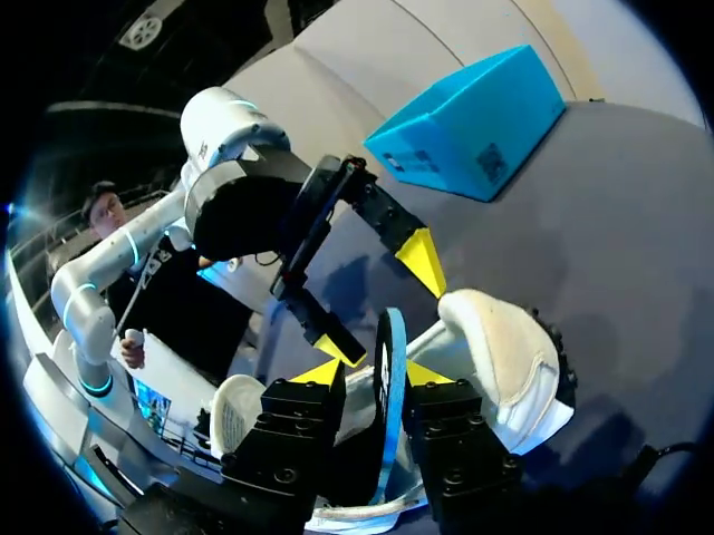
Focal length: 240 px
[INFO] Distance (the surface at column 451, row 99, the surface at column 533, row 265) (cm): 20.7
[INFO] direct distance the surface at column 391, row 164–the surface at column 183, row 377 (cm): 297.0
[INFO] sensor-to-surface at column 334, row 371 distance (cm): 9.9
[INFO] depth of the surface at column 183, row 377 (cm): 185.2
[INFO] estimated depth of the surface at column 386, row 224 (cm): 13.4
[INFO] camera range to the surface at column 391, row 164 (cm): 49.4
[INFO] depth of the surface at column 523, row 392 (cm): 6.5
